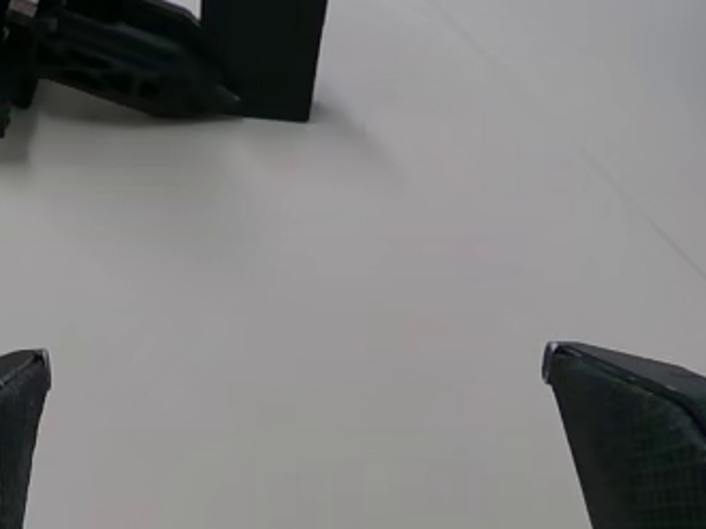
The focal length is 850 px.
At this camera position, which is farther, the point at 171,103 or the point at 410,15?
the point at 410,15

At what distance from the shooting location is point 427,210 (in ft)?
0.97

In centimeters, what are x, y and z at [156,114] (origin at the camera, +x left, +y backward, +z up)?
(7.1, -30.1, 5.4)

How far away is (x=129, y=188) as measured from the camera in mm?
274

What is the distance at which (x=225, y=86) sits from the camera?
0.30m

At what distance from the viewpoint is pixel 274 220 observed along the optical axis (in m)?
0.28

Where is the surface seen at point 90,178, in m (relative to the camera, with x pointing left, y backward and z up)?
(0.087, -0.273, 0.029)

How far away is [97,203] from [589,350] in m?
0.20

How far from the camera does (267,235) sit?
271mm

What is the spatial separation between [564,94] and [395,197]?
0.363 ft

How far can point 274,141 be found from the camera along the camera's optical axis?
0.31 meters

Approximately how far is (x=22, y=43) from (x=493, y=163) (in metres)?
0.17

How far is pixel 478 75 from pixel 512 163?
59 mm

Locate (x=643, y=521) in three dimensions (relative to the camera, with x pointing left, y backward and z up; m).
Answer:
(-0.028, -0.086, -0.025)

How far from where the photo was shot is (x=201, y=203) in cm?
27.6

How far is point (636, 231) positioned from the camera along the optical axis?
311 mm

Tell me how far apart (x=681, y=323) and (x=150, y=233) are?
0.550ft

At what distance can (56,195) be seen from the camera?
0.26 meters

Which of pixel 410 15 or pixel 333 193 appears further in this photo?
pixel 410 15
